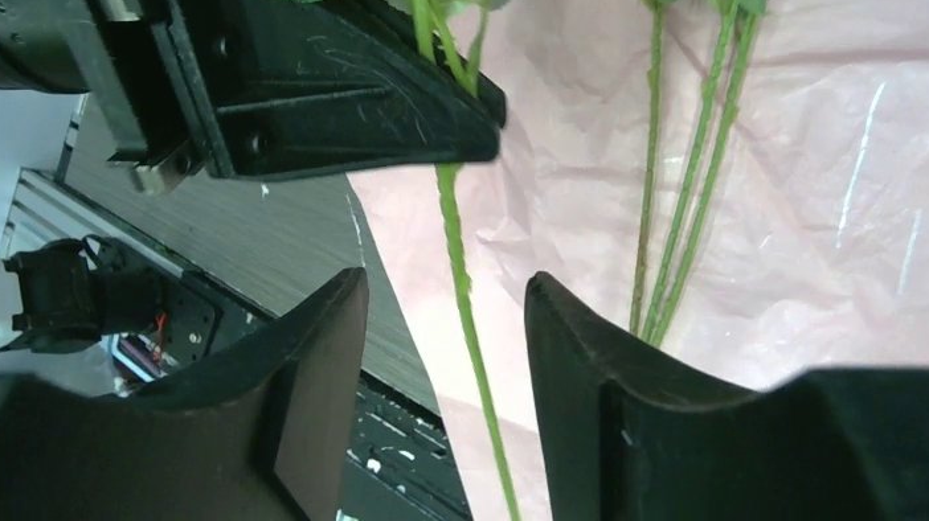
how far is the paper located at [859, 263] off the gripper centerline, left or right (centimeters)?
right: 22.9

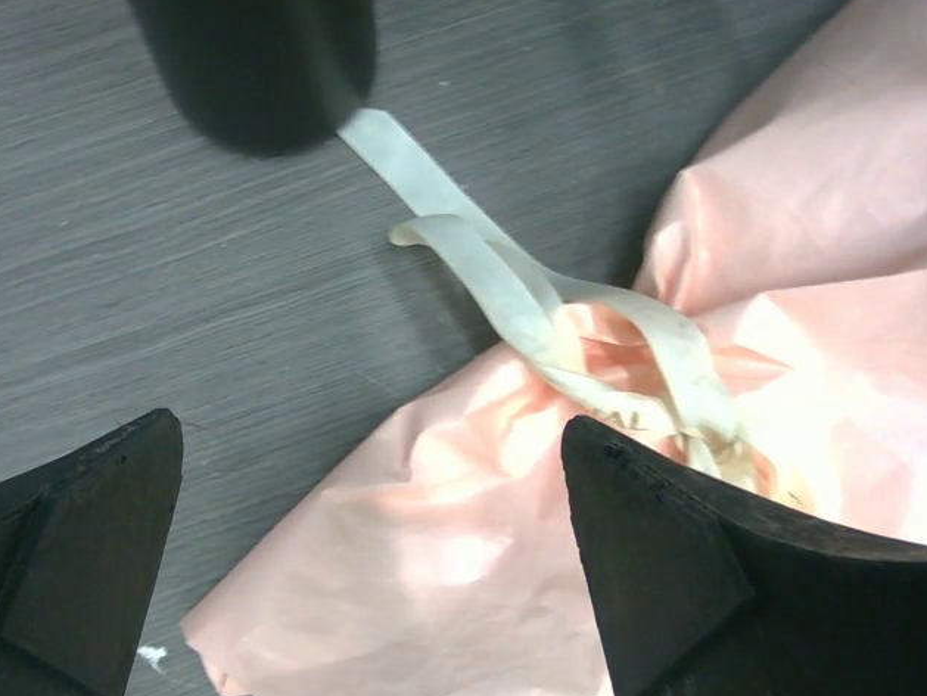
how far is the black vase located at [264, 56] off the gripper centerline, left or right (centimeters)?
left: 3.9

